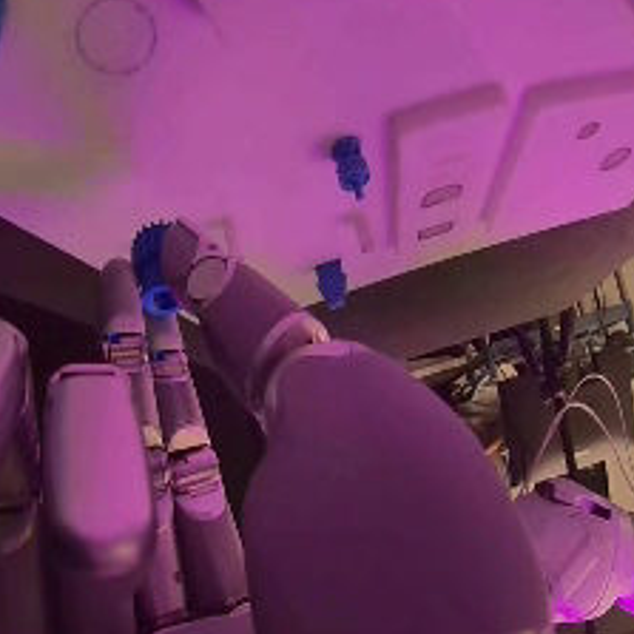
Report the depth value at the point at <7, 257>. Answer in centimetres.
The camera is 15.7 centimetres from the point at <7, 257>.
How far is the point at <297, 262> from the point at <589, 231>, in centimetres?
approx 29.8 centimetres
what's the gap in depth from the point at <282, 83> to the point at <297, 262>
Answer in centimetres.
The point at <297, 262> is farther by 12.9 centimetres.
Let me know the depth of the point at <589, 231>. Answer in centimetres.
33.4 centimetres or so.
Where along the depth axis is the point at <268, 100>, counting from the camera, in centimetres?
13.4 centimetres, roughly.
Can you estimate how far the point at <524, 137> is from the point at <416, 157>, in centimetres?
Approximately 5.7 centimetres.
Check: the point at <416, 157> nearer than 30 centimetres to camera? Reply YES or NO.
YES
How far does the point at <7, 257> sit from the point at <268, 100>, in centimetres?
~14.8 centimetres
